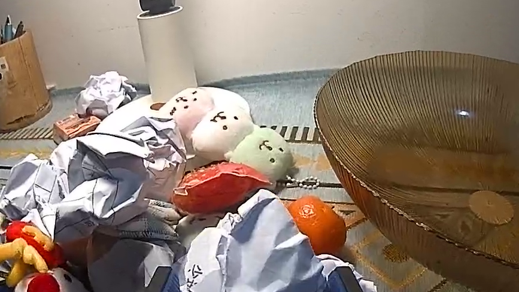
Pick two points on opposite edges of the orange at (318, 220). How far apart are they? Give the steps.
Actual size ≈ 3.7 cm
Endpoints: (302, 197), (340, 251)
Size in pixels = √((340 − 302)² + (251 − 197)²) = 66 px
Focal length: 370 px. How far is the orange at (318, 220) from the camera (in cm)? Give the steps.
Depth = focal length × actual size ÷ size in pixels = 370 × 3.7 ÷ 66 = 20.7 cm
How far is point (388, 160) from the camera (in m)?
0.281
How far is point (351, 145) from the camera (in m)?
0.259
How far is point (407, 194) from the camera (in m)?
0.253
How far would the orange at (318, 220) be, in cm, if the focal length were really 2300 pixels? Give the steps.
Depth = focal length × actual size ÷ size in pixels = 2300 × 3.7 ÷ 66 = 128.9 cm
